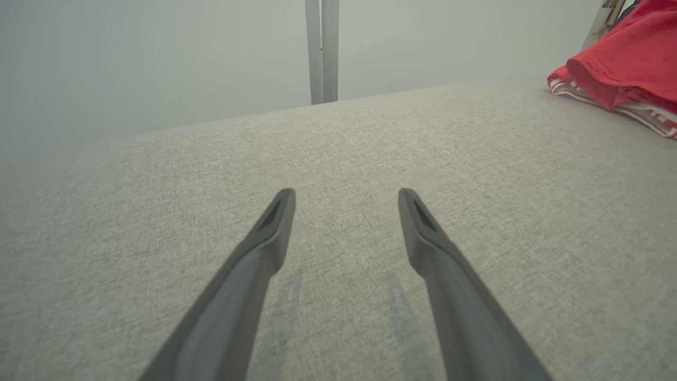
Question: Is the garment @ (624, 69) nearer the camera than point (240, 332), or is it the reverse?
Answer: point (240, 332)

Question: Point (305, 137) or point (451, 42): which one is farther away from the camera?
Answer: point (451, 42)

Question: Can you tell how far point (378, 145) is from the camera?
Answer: 224 mm

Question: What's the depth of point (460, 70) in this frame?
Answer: 778 mm

